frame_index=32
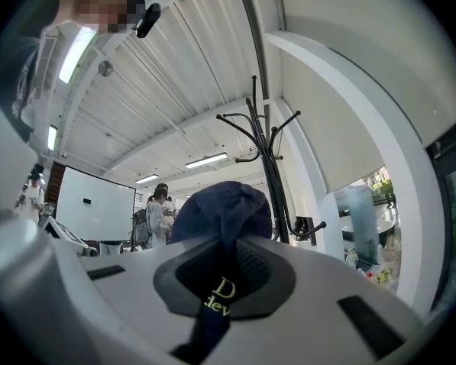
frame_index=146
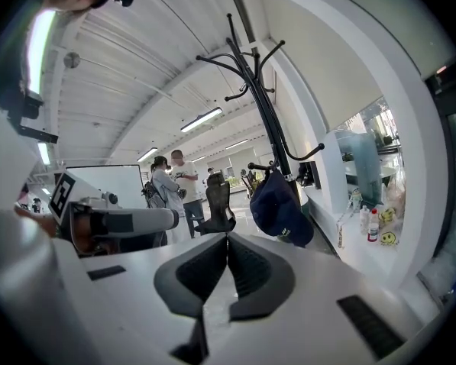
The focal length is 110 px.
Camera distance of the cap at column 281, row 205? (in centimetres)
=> 32 centimeters.
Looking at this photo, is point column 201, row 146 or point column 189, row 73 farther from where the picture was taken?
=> Point column 201, row 146.
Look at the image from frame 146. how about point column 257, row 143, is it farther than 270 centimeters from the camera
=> Yes.
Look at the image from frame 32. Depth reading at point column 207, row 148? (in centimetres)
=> 298 centimeters.
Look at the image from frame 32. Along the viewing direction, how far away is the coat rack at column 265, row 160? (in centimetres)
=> 45 centimeters.
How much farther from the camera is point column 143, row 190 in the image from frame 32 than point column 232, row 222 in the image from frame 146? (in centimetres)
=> 259 centimeters.
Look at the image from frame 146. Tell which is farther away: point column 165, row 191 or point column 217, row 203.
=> Point column 217, row 203.
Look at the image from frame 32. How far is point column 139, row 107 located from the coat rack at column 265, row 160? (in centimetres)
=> 233 centimeters.
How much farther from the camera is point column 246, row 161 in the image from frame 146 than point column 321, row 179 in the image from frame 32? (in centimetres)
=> 294 centimeters.
